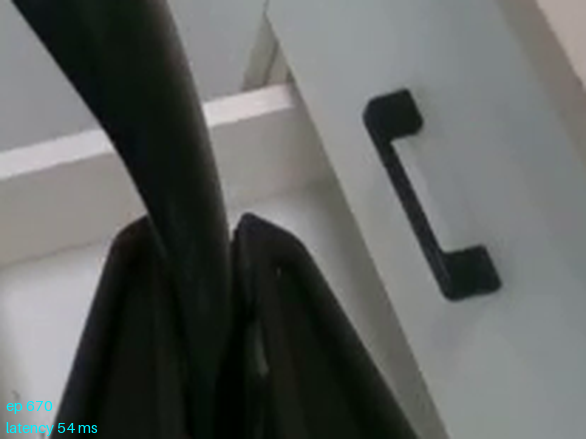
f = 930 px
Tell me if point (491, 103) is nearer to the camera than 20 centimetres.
No.
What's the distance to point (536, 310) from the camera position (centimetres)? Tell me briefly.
Approximately 39.8 centimetres.
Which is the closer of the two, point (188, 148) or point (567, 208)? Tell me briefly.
Point (188, 148) is closer.
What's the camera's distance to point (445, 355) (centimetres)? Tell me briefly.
48.8 centimetres.
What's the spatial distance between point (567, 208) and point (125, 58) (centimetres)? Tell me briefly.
Roughly 30.1 centimetres.
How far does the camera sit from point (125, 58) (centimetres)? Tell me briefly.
It's 7.9 centimetres away.
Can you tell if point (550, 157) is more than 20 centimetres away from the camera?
Yes.
